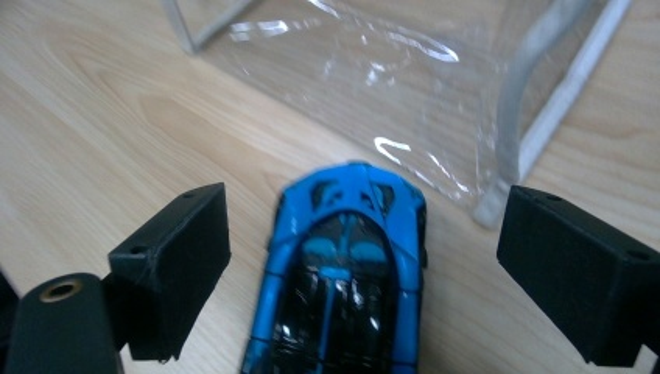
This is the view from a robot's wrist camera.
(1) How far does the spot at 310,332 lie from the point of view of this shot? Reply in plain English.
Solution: The depth is 121 millimeters.
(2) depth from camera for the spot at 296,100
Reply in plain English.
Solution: Approximately 220 millimeters.
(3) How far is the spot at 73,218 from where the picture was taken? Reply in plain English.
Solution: About 196 millimeters from the camera.
